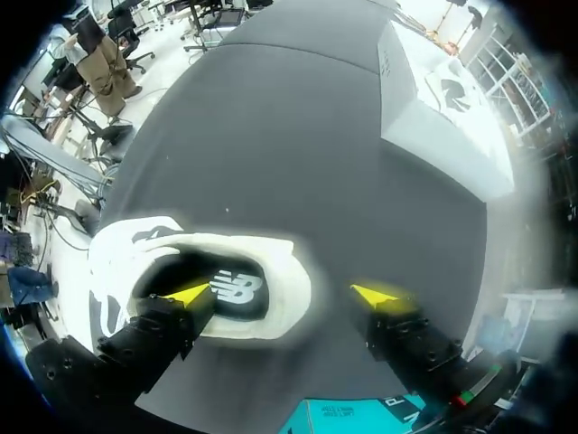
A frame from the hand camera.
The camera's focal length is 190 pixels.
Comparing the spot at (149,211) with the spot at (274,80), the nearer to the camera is the spot at (149,211).
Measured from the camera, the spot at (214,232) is 8 inches away.
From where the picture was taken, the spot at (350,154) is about 9 inches away.
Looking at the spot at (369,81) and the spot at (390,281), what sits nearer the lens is the spot at (390,281).
